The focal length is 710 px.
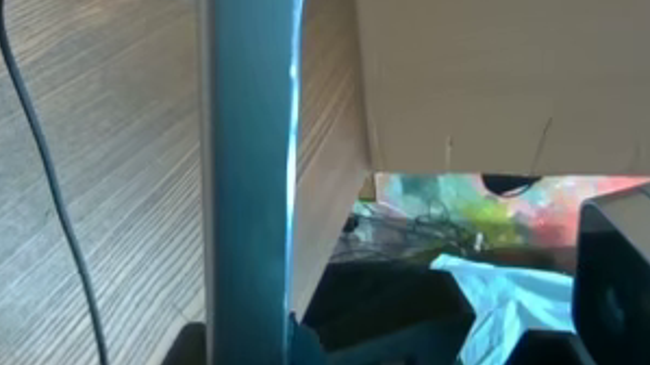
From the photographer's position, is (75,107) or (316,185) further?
(316,185)

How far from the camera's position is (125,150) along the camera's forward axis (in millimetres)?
421

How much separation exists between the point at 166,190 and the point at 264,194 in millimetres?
422

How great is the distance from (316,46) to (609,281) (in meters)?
0.63

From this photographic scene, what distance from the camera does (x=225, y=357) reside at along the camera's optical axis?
7.2 centimetres

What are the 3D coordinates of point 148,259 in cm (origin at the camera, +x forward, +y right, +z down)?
(45.8, -11.6, 5.0)

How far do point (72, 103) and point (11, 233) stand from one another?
79 mm

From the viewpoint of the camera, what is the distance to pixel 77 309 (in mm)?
387

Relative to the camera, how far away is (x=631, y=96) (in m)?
0.89

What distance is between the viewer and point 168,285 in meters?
0.49

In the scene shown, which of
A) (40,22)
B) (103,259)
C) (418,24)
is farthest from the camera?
(418,24)

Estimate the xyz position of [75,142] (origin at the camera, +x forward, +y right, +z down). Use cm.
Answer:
(37.3, -13.7, -2.2)

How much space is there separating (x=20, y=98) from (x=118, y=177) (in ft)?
0.32

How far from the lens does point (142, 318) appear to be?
45.5 cm

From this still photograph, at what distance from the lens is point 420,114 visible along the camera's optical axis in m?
0.97

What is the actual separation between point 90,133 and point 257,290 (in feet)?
1.13

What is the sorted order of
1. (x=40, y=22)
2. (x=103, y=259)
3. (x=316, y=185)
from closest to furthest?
(x=40, y=22) → (x=103, y=259) → (x=316, y=185)

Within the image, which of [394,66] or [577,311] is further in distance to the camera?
[394,66]

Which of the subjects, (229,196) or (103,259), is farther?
(103,259)

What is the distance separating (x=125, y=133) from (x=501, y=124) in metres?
0.64

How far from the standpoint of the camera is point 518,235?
256.5cm

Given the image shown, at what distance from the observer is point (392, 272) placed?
0.660ft

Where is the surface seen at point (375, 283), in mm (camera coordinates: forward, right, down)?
(199, 13, 27)
